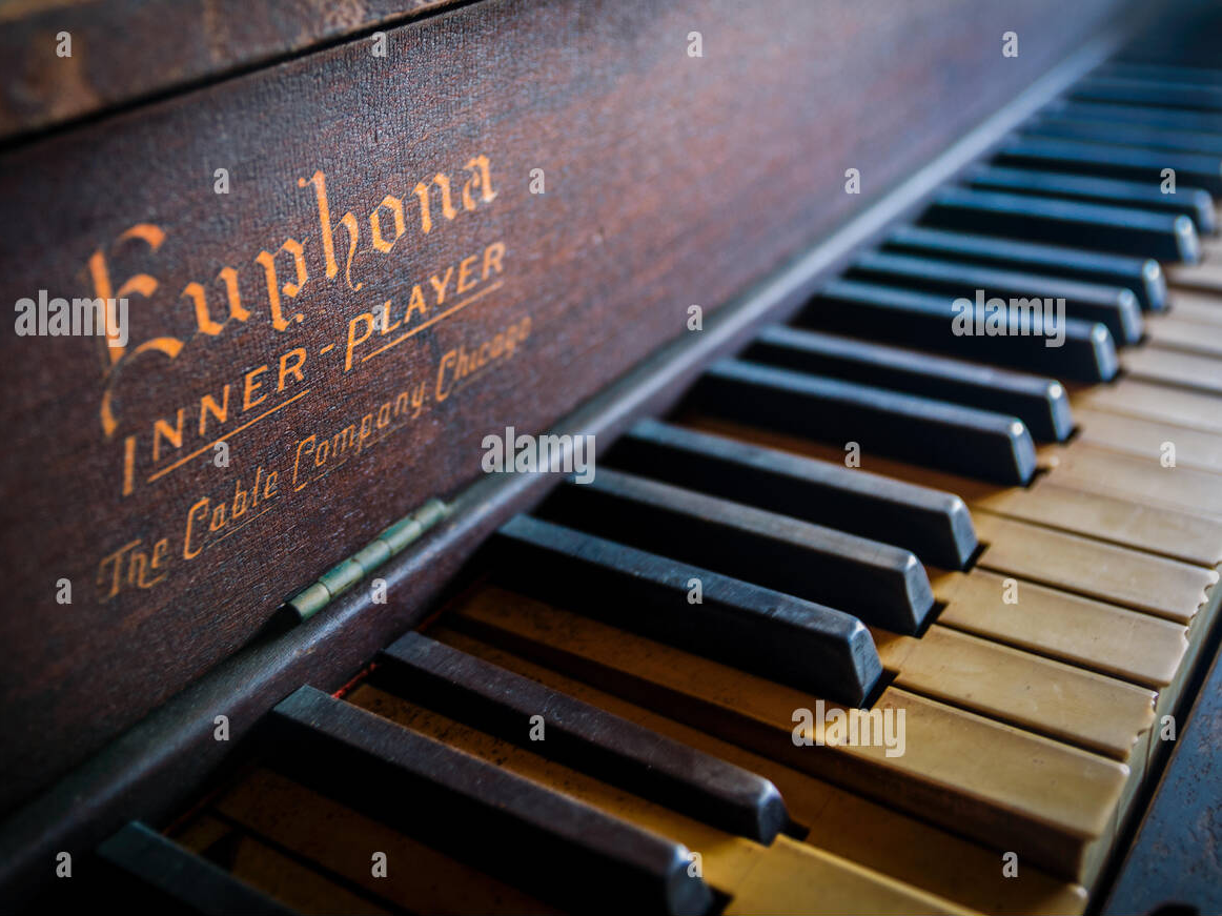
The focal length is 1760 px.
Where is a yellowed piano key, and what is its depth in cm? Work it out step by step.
Pixel: (915, 781)
Edge pixels: (546, 646), (1107, 818)
Span in pixels = √((1107 - 546)² + (818 - 646)²) = 587 px
Actual span ≈ 10.2 cm
Distance from the camera = focal length · actual span / span in pixels = 1760 · 10.2 / 587 = 30.6 cm
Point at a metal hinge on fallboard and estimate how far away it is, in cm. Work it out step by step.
Pixel: (368, 558)
Edge pixels: (293, 610), (446, 504)
Span in pixels = √((446 - 293)² + (610 - 504)²) = 186 px
Actual span ≈ 3.5 cm
Distance from the camera = focal length · actual span / span in pixels = 1760 · 3.5 / 186 = 33.1 cm
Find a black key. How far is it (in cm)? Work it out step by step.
Pixel: (482, 810)
Edge pixels: (272, 719), (707, 909)
Span in pixels = √((707 - 272)² + (909 - 719)²) = 475 px
Actual span ≈ 7.9 cm
Distance from the camera = focal length · actual span / span in pixels = 1760 · 7.9 / 475 = 29.3 cm
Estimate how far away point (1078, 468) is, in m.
0.381
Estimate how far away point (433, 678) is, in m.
0.323
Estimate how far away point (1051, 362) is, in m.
0.421
